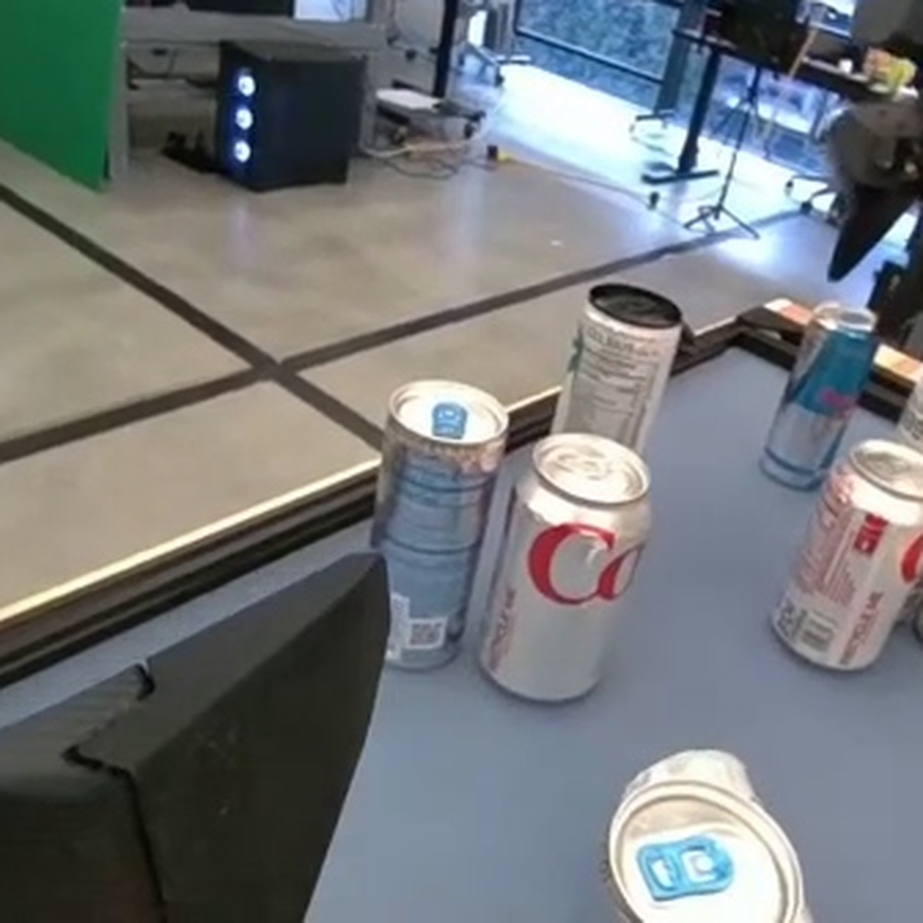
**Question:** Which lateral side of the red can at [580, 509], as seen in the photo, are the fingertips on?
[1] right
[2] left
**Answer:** [1] right

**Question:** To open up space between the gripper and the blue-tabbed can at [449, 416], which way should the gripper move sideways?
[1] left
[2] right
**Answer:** [2] right

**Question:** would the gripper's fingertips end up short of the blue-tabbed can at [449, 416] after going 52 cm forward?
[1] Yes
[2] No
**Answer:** [2] No

